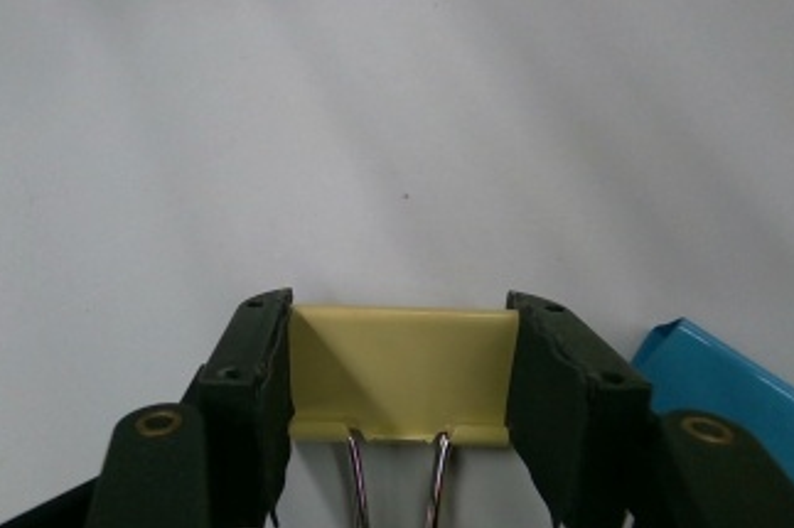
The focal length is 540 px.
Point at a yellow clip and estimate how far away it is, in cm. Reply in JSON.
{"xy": [397, 372], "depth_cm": 8.9}
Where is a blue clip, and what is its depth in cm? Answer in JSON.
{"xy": [750, 406], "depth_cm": 9.0}
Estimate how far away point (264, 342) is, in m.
0.076
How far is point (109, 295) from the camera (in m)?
0.130
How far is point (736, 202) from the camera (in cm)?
12.0
